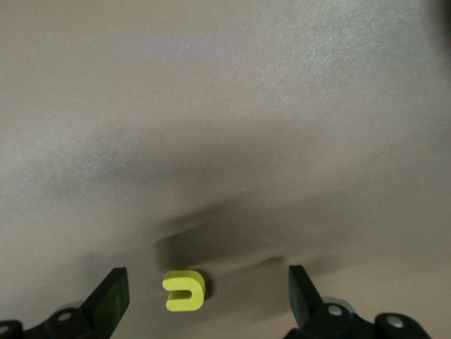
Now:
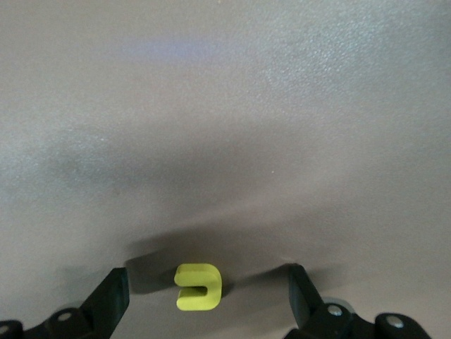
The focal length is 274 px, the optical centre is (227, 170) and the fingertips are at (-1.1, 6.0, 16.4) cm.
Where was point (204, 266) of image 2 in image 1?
[189, 273]
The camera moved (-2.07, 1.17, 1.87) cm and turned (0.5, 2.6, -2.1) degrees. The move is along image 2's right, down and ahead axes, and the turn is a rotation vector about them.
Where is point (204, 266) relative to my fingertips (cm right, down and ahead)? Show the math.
Match in image 1: (189, 273)
Lens distortion: small
Corrected for the turn = (189, 273) rotated by (-0.5, -2.6, 2.1) degrees = (172, 275)
Shift in x = 172 - 204 = -32 px
Pixels from centre = 172 - 227 = -55 px
Depth = (focal length × move right - pixels from centre × move ahead) / shift = (274 × (-2.07) - (-55) × 1.87) / (-32) = (-567.18 - (-102.85)) / (-32) = -464.33 / (-32) = 14.5 cm
Right of the camera = (x - centre x) × depth / focal length = (204 - 227) × 14.5 / 274 = -1.2 cm
Down from the camera = (y - centre y) × depth / focal length = (266 - 170) × 14.5 / 274 = 5.1 cm
Offset = (right, down, depth) - fingertips = (-1.2, 5.1, 14.5) - (-1.1, 6.0, 16.4) = (-0.1, -0.9, -1.9) cm
Between the fingers? maybe
